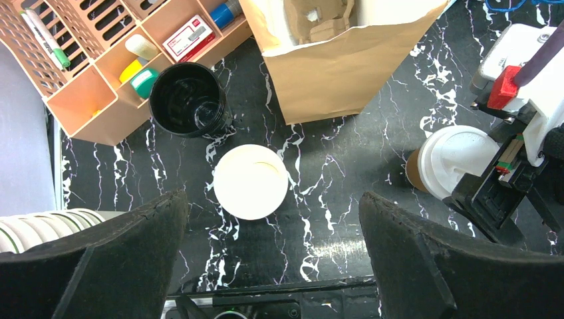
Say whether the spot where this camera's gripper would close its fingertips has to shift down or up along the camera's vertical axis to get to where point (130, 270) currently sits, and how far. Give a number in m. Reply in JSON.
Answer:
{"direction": "down", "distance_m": 0.018}

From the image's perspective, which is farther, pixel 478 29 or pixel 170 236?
pixel 478 29

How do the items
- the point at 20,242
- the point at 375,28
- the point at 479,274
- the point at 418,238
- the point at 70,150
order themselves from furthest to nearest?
the point at 70,150, the point at 20,242, the point at 375,28, the point at 418,238, the point at 479,274

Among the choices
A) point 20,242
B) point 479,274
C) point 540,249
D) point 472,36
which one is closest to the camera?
point 479,274

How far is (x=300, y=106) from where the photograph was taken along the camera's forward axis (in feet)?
1.13

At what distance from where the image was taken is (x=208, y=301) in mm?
422

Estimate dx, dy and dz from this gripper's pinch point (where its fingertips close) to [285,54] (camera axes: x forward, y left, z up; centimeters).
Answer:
(5.6, -0.9, 9.5)

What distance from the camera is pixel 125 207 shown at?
44.5 centimetres

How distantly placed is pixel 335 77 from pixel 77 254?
243 millimetres

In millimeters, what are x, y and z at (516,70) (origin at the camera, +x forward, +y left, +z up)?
(159, -134, 52)

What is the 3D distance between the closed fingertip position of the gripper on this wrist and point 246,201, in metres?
0.23

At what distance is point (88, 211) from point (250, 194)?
0.631ft

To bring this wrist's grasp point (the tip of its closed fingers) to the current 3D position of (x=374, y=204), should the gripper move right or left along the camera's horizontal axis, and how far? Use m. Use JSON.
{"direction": "right", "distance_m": 0.046}

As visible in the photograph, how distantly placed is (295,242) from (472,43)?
392 millimetres

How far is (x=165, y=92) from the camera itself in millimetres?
359

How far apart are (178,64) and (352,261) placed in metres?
0.35

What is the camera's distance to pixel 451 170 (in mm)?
308

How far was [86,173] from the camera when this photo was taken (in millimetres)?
456

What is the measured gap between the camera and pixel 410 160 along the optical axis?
0.40 meters

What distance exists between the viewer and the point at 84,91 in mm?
399

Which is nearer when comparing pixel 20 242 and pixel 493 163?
pixel 493 163

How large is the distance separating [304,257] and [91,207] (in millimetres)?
342

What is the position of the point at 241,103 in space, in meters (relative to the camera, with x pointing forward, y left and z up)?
(0.443, 0.055, 0.091)

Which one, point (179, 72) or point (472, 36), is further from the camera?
point (472, 36)

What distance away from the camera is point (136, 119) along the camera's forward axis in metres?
0.43

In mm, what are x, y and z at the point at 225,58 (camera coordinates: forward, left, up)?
(452, 81, 164)
